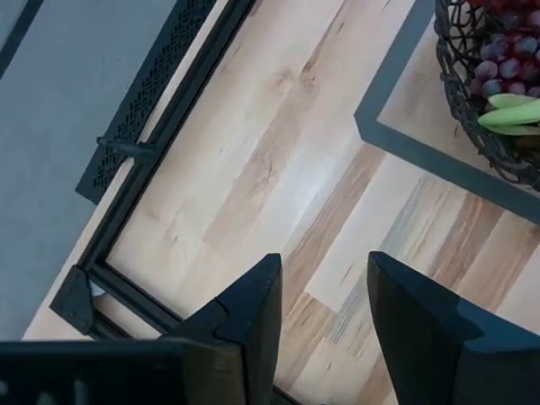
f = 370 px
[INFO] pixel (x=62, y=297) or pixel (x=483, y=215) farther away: pixel (x=62, y=297)
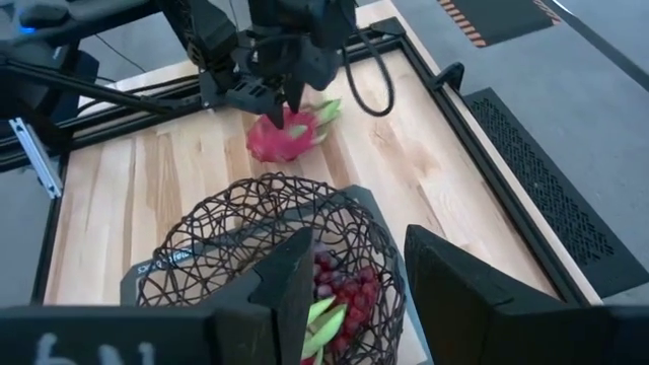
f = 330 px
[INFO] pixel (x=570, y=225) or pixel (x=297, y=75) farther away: pixel (x=570, y=225)
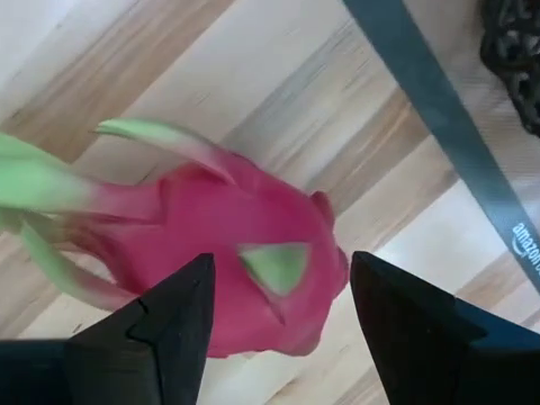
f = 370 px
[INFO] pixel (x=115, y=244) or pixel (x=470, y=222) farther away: pixel (x=470, y=222)
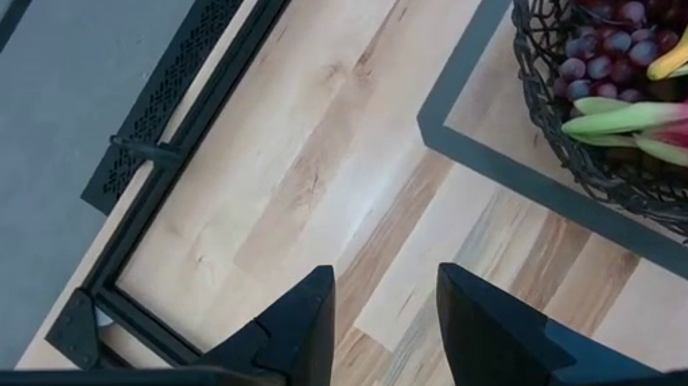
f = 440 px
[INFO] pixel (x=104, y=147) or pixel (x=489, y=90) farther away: pixel (x=104, y=147)
